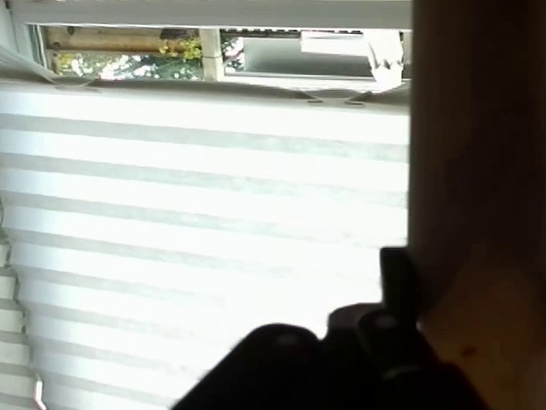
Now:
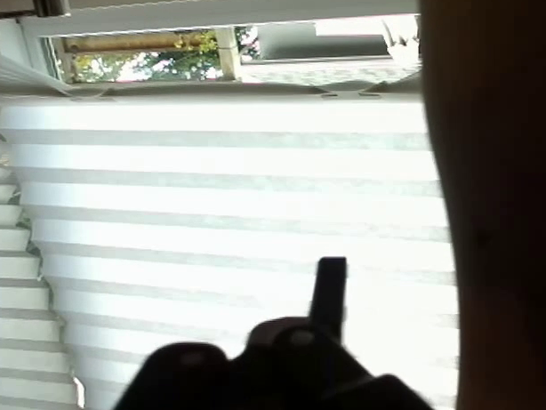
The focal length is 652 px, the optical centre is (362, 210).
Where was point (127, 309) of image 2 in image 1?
[94, 302]
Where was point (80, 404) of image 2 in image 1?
[37, 398]
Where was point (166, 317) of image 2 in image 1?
[133, 313]
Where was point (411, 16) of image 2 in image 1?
[395, 33]
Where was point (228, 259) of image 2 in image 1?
[201, 258]
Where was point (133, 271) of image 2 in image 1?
[104, 265]
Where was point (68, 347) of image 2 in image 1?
[30, 339]
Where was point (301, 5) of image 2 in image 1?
[293, 12]
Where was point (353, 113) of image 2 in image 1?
[337, 121]
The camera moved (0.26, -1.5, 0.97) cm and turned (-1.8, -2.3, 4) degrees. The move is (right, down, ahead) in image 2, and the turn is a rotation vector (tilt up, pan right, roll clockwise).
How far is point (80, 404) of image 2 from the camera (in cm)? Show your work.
Same point in image 1: (37, 398)
Lens distortion: small
With the camera's turn undone = (37, 398) rotated by (1.8, 2.3, -4) degrees = (84, 393)
Disparity in y = 393 − 404 = -11 px
Pixels from centre = 393 − 210 = 183 px
Depth = (focal length × move down − pixels from centre × move ahead) / disparity = (652 × (-1.5) − 183 × 0.97) / (-11) = (-978 − 177.51) / (-11) = -1155.51 / (-11) = 105.0 cm
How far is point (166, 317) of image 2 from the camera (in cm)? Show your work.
Same point in image 1: (133, 313)
Lens distortion: small
With the camera's turn undone = (133, 313) rotated by (1.8, 2.3, -4) degrees = (170, 305)
Disparity in y = 305 − 317 = -12 px
Pixels from centre = 305 − 210 = 95 px
Depth = (focal length × move down − pixels from centre × move ahead) / disparity = (652 × (-1.5) − 95 × 0.97) / (-12) = (-978 − 92.15) / (-12) = -1070.15 / (-12) = 89.2 cm
